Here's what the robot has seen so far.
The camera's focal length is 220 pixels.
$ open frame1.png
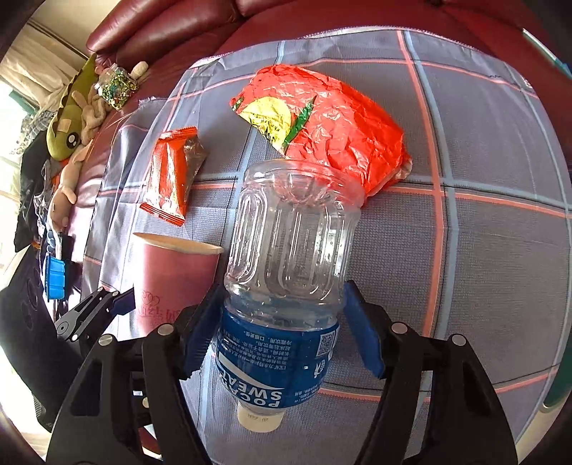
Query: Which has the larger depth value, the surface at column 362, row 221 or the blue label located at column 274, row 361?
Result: surface at column 362, row 221
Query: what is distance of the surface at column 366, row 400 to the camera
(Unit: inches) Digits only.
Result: 4.3
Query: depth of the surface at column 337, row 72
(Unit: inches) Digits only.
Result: 7.2
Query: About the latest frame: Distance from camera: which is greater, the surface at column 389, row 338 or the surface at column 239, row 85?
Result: surface at column 239, row 85
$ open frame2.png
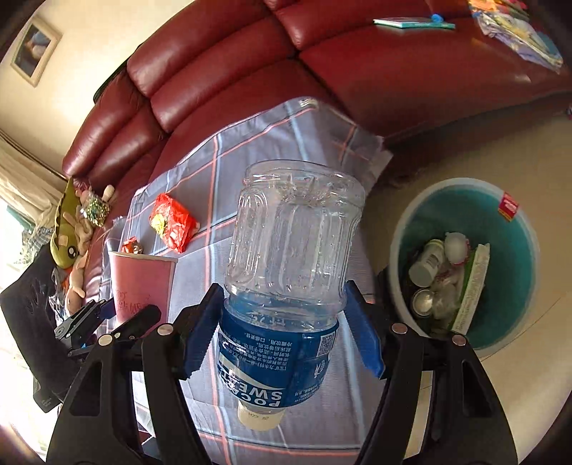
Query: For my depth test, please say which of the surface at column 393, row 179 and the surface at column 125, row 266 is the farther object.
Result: surface at column 393, row 179
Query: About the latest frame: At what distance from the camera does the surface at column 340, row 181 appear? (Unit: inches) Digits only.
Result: 3.5
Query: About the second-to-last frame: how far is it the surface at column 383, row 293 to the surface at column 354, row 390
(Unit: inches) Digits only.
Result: 2.8
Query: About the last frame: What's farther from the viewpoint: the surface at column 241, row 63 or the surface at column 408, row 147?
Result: surface at column 241, row 63
